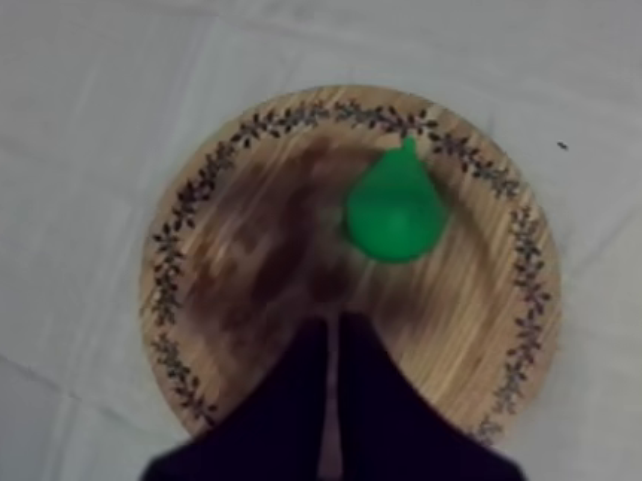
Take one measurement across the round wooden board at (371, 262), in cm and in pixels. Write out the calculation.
Physical span ≈ 30.2 cm
Edge pixels: (143, 254), (557, 269)
Span in pixels = sqrt((557 - 143)^2 + (269 - 254)^2) = 414 px
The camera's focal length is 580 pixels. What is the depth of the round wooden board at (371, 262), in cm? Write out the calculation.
Depth = focal length * physical span / span in pixels = 580 * 30.2 / 414 = 42.3 cm
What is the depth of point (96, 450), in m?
0.398
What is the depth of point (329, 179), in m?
0.421
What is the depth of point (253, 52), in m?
0.445
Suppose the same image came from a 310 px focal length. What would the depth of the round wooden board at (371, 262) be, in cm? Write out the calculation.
Depth = focal length * physical span / span in pixels = 310 * 30.2 / 414 = 22.6 cm
